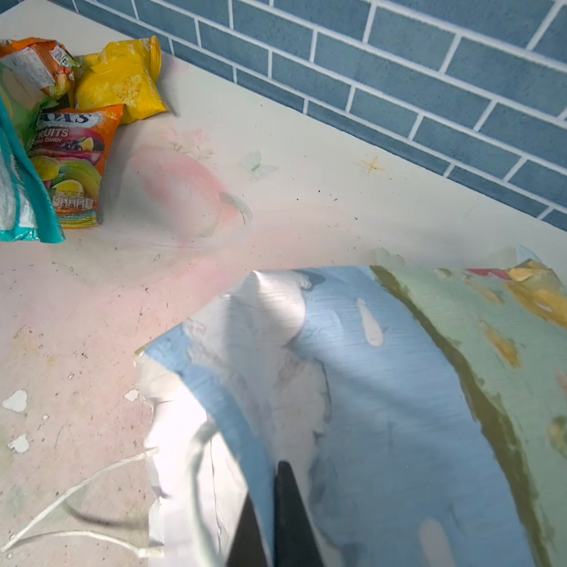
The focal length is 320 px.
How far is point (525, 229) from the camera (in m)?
0.387
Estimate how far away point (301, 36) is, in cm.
39.9
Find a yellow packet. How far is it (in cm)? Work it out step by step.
Pixel: (117, 73)
Opposite edges: (111, 42), (123, 123)
Size in the image = √((123 − 111)² + (123 − 42)²) = 82 px
True size ≈ 10.5 cm
Depth = focal length × true size ÷ size in the image = 320 × 10.5 ÷ 82 = 41.0 cm
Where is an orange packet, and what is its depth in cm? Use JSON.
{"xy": [73, 138], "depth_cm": 36.6}
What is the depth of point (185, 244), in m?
0.358
